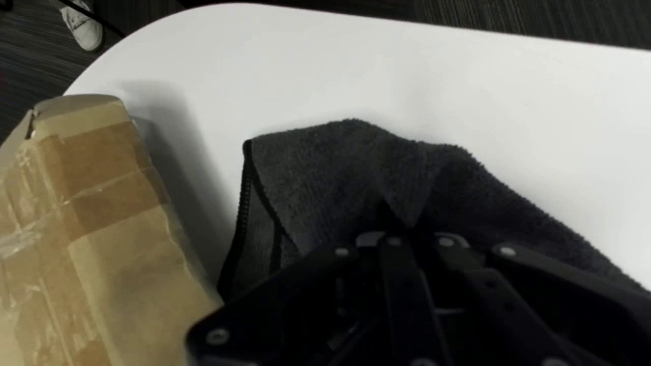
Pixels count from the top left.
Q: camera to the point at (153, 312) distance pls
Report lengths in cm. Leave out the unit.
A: 14.9
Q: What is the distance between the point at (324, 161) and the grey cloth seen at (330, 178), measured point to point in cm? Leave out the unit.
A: 0.8
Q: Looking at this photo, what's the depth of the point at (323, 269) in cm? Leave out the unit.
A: 11.0
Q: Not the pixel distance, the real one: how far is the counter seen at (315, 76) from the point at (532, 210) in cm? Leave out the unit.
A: 12.0
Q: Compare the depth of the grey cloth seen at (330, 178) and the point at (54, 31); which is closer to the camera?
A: grey cloth seen at (330, 178)
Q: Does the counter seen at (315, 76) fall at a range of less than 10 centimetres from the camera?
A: No
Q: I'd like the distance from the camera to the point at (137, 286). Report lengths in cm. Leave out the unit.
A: 15.2
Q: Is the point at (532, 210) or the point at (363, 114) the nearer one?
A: point at (532, 210)
